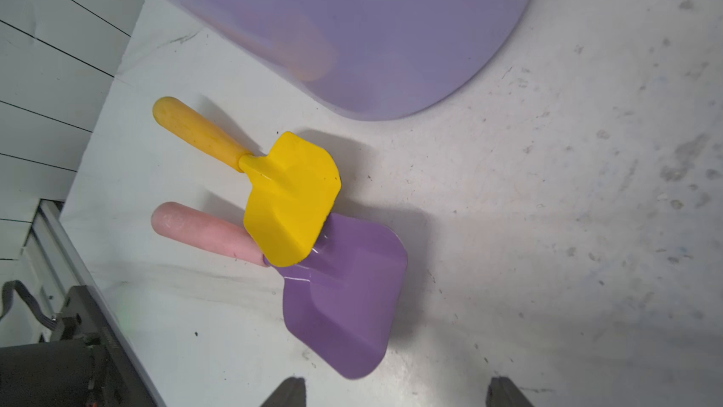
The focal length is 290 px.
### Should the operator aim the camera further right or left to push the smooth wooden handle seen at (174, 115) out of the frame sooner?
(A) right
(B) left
A

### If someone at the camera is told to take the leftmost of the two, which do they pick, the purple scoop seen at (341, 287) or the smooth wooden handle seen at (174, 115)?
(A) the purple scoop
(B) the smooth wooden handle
B

